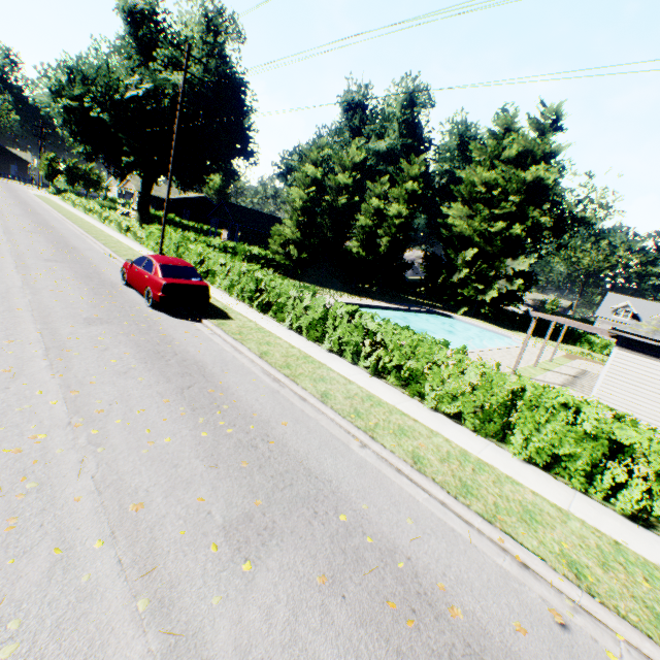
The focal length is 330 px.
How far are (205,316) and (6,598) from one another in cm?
974

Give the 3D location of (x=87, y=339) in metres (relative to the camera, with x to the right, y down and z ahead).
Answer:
(-5.84, 0.24, 7.93)

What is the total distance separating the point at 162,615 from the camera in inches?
119

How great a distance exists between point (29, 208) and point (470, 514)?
41.3m

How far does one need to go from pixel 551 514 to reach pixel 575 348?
41463mm

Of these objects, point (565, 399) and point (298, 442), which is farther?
point (565, 399)

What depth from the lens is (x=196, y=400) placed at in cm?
662

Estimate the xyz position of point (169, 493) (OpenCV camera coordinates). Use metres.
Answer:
(-2.10, 2.14, 4.31)

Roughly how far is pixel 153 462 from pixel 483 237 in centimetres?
4295

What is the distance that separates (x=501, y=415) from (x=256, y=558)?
6.49 m

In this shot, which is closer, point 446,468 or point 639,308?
point 446,468

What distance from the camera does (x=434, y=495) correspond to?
5.68 m

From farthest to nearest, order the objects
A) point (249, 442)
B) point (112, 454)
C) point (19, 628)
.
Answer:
1. point (249, 442)
2. point (112, 454)
3. point (19, 628)

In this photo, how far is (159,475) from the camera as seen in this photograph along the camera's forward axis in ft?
14.9

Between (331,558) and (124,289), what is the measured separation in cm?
1287

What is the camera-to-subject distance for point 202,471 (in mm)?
4828

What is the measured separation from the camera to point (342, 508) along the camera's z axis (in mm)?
4852

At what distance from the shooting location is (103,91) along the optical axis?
97.9 feet

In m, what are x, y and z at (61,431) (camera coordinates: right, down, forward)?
(-3.96, 1.50, 4.86)

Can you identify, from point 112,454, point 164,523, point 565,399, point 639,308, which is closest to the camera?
point 164,523

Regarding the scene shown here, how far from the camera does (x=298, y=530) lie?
428 cm

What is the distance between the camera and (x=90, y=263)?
15703 mm

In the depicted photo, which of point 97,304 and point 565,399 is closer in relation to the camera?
point 565,399
